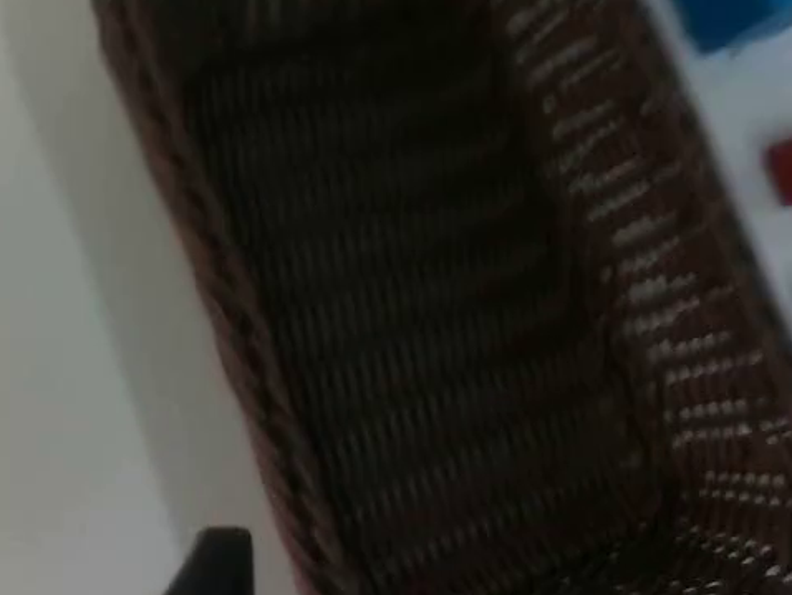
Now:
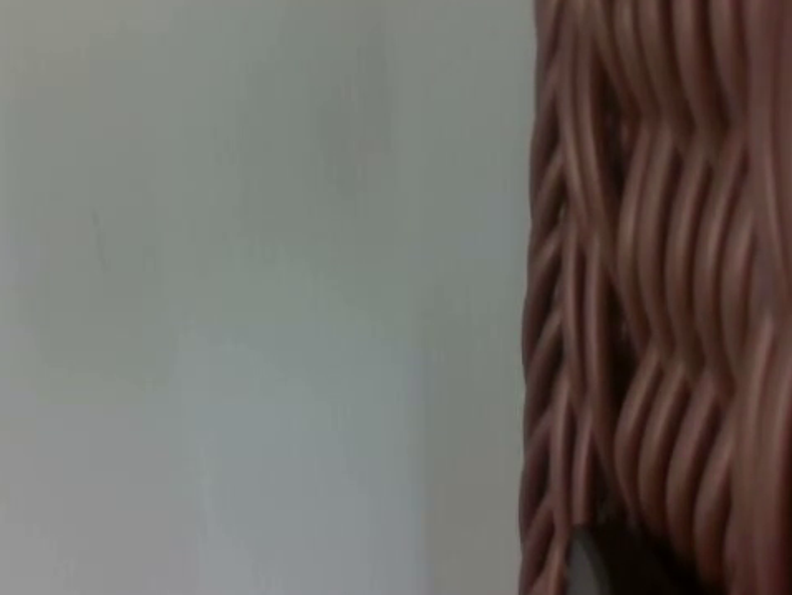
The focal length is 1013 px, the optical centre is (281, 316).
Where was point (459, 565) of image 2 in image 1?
out of view
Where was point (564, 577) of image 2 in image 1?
on the gripper
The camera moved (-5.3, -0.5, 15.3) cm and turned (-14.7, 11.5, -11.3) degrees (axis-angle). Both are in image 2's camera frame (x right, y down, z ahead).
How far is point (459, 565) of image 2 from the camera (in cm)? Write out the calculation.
Same point in image 1: out of view, so can't triangulate
Depth by eye ≈ 24.3 cm
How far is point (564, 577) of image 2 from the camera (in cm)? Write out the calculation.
Same point in image 1: it moves with the camera, so can't triangulate
Depth by eye ≈ 12.8 cm
